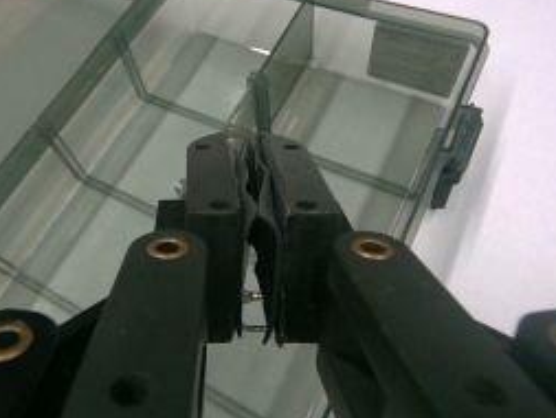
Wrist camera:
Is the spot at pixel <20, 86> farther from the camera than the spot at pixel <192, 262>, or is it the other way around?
The spot at pixel <20, 86>

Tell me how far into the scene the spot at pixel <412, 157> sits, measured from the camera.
7.7 inches

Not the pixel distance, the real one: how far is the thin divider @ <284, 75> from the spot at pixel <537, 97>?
4.1 inches

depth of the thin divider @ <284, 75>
7.5 inches

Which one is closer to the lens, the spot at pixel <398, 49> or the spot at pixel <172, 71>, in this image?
The spot at pixel <398, 49>

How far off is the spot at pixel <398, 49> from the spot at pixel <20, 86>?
6.8 inches

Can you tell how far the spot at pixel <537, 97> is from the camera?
8.2 inches

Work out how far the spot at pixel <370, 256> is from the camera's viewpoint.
3.1 inches

